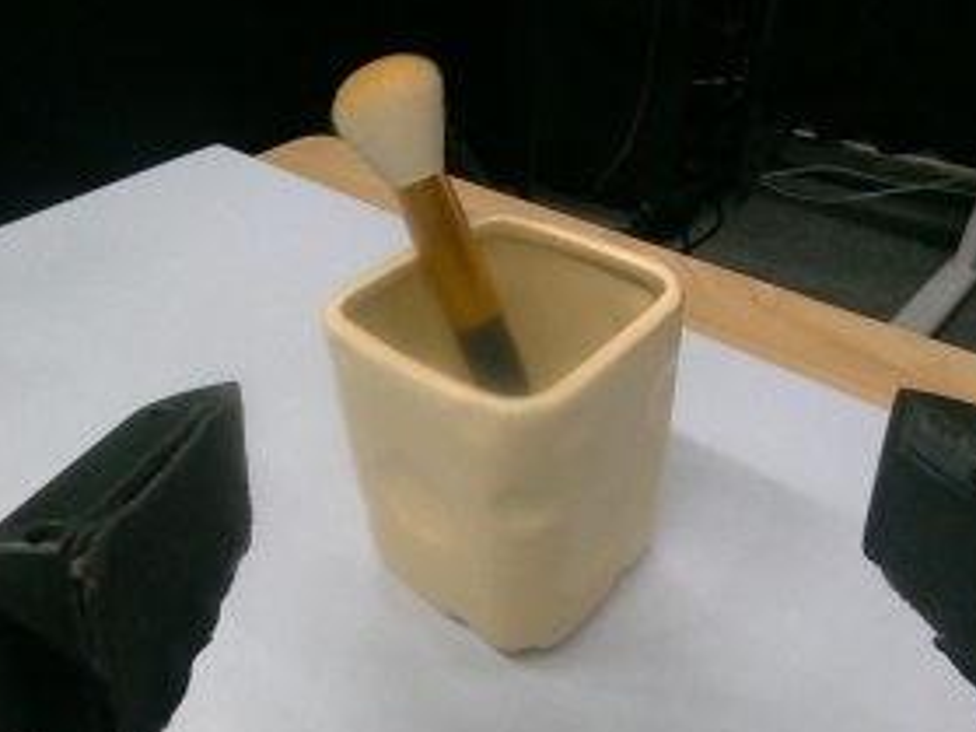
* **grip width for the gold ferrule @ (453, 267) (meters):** 0.018
